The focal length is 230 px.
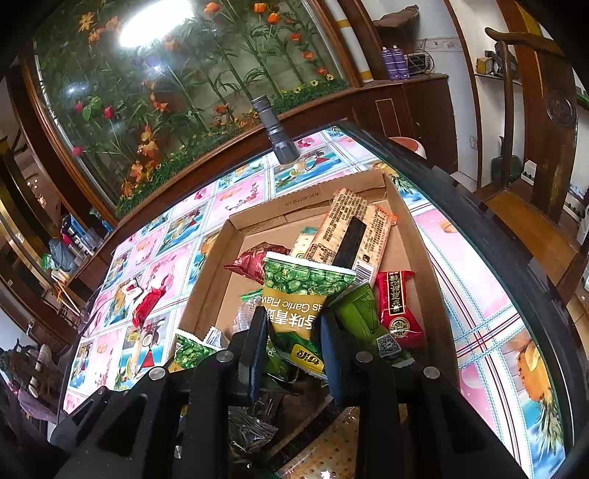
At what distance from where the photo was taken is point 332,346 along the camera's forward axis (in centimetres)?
8.6

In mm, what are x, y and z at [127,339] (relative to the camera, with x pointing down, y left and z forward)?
(133, 256, 269)

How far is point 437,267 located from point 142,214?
152.5cm

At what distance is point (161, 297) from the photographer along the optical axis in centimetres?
29.9

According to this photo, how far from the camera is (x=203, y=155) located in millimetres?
1146

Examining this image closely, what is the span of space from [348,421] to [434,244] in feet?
0.52

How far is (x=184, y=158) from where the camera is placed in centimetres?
115.1

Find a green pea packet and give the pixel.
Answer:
(305, 291)

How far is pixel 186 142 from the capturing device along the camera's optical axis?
3.631ft

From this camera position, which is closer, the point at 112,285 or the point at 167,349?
the point at 167,349

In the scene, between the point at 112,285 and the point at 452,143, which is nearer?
the point at 112,285

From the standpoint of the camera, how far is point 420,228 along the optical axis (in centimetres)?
19.1

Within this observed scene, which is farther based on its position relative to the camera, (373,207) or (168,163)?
(168,163)

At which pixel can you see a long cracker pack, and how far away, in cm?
(349, 228), 17.4 cm

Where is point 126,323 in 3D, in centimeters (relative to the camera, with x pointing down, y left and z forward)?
(11.8, 28.0, 29.8)

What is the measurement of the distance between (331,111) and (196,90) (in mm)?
771

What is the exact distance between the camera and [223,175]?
54.6 centimetres

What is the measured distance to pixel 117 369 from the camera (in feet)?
0.77

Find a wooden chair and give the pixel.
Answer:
(545, 110)

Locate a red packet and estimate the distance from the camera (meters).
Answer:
(397,302), 0.135 meters

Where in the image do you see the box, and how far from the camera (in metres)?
[206,272], 0.233 metres

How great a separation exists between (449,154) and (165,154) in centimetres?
182.5
